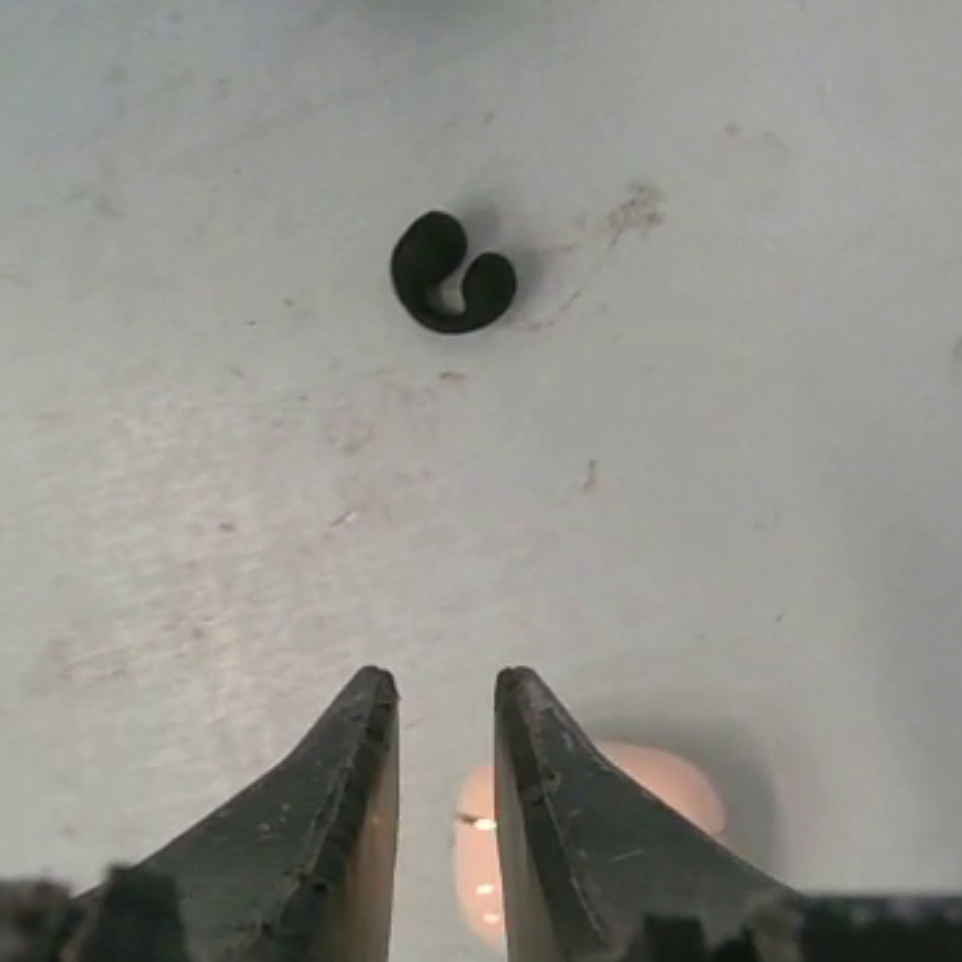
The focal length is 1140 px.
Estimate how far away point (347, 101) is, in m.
0.254
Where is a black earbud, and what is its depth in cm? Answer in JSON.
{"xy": [432, 249], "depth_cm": 23.8}
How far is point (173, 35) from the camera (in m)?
0.266
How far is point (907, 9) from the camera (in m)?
0.223
